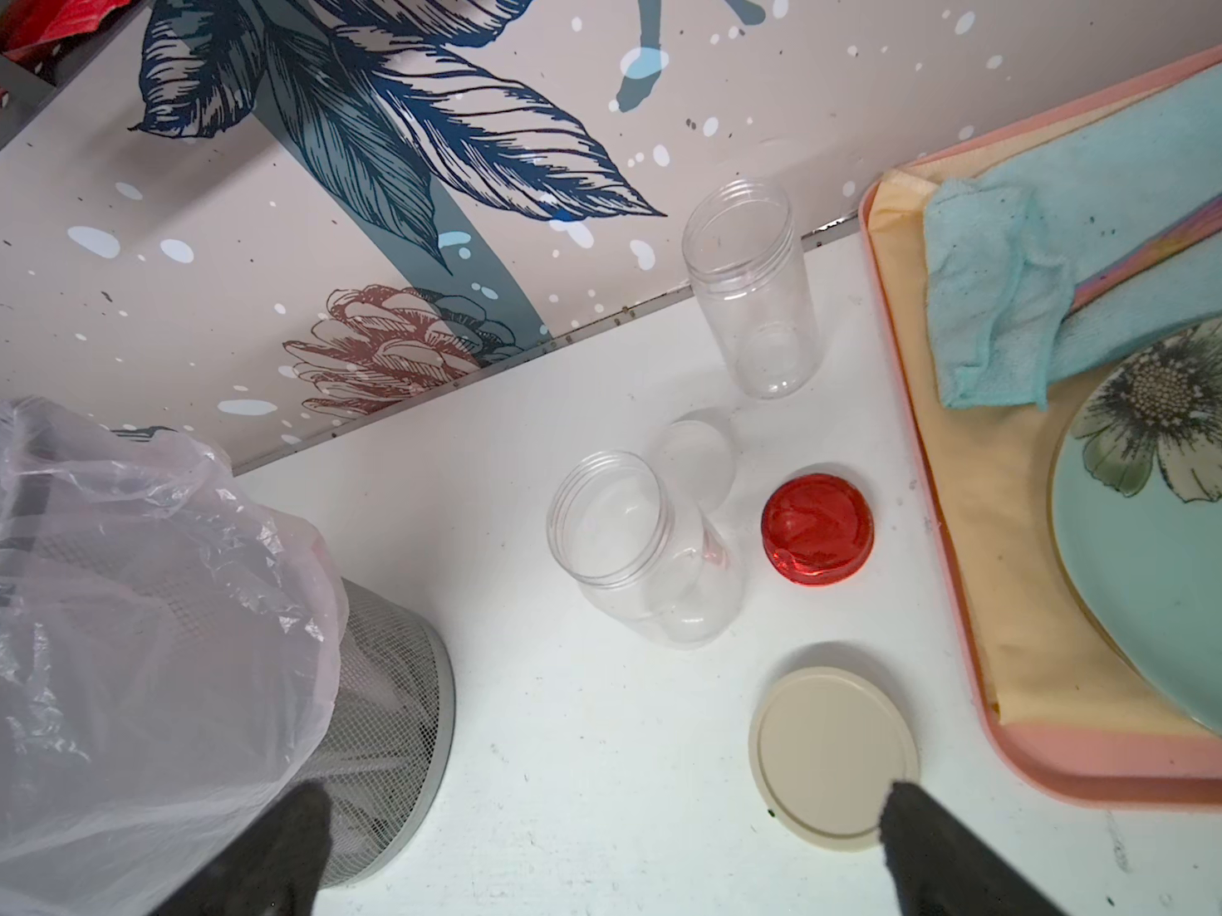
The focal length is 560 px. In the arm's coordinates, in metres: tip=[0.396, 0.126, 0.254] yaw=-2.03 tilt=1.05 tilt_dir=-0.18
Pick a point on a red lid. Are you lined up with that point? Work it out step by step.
Red lid: pixel (816, 513)
Spot straight below the gripper: (803, 829)
Error right in the picture ≈ 0.034 m
Error up in the picture ≈ 0.154 m
Picture right, in the arm's axes = (cos(yaw), sin(yaw)) = (cos(-2.03), sin(-2.03)) = (-0.443, -0.896)
Picture up, in the arm's axes = (-sin(yaw), cos(yaw)) = (0.896, -0.443)
Move = error right * picture right + error up * picture up = 0.034 * (-0.443, -0.896) + 0.154 * (0.896, -0.443) = (0.123, -0.099) m
New position = tip + move = (0.396, 0.126) + (0.123, -0.099) = (0.519, 0.027) m
Length of the move = sqrt(0.123^2 + (-0.099)^2) = 0.158 m
Lined up (within 0.02 m)? 0.158 >= 0.02, so no
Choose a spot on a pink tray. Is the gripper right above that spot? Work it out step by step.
Pink tray: pixel (1087, 766)
Spot straight below the gripper: (803, 829)
Error right in the picture ≈ 0.124 m
Error up in the picture ≈ 0.022 m
Picture right, in the arm's axes = (cos(yaw), sin(yaw)) = (cos(-2.03), sin(-2.03)) = (-0.443, -0.896)
Picture up, in the arm's axes = (-sin(yaw), cos(yaw)) = (0.896, -0.443)
Move = error right * picture right + error up * picture up = 0.124 * (-0.443, -0.896) + 0.022 * (0.896, -0.443) = (-0.035, -0.121) m
New position = tip + move = (0.396, 0.126) + (-0.035, -0.121) = (0.361, 0.005) m
Length of the move = sqrt((-0.035)^2 + (-0.121)^2) = 0.126 m
Lined up (within 0.02 m)? 0.126 >= 0.02, so no
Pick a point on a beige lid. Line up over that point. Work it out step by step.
Beige lid: pixel (832, 742)
Spot straight below the gripper: (803, 829)
Error right in the picture ≈ 0.021 m
Error up in the picture ≈ 0.036 m
Picture right, in the arm's axes = (cos(yaw), sin(yaw)) = (cos(-2.03), sin(-2.03)) = (-0.443, -0.896)
Picture up, in the arm's axes = (-sin(yaw), cos(yaw)) = (0.896, -0.443)
Move = error right * picture right + error up * picture up = 0.021 * (-0.443, -0.896) + 0.036 * (0.896, -0.443) = (0.023, -0.035) m
New position = tip + move = (0.396, 0.126) + (0.023, -0.035) = (0.419, 0.091) m
Length of the move = sqrt(0.023^2 + (-0.035)^2) = 0.042 m
Lined up already (within 0.02 m)? 0.042 >= 0.02, so no
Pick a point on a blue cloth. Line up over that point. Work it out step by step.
Blue cloth: pixel (1054, 213)
Spot straight below the gripper: (803, 829)
Error right in the picture ≈ 0.196 m
Error up in the picture ≈ 0.296 m
Picture right, in the arm's axes = (cos(yaw), sin(yaw)) = (cos(-2.03), sin(-2.03)) = (-0.443, -0.896)
Picture up, in the arm's axes = (-sin(yaw), cos(yaw)) = (0.896, -0.443)
Move = error right * picture right + error up * picture up = 0.196 * (-0.443, -0.896) + 0.296 * (0.896, -0.443) = (0.178, -0.307) m
New position = tip + move = (0.396, 0.126) + (0.178, -0.307) = (0.574, -0.181) m
Length of the move = sqrt(0.178^2 + (-0.307)^2) = 0.355 m
Lined up already (within 0.02 m)? 0.355 >= 0.02, so no
